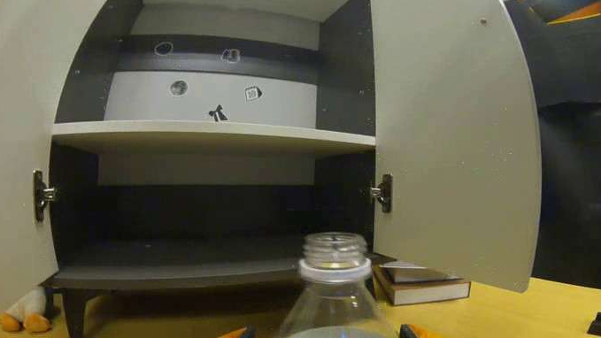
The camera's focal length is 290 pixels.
the wooden table @ (542,318) observed depth (mm): 285
distance to pixel (319,46) minus distance to pixel (351,188) (mm): 188
estimated 3D distance, pixel (502,326) to the wooden table @ (542,318) (mm): 92
distance between pixel (351,188) and pixel (225,34) (mm): 492
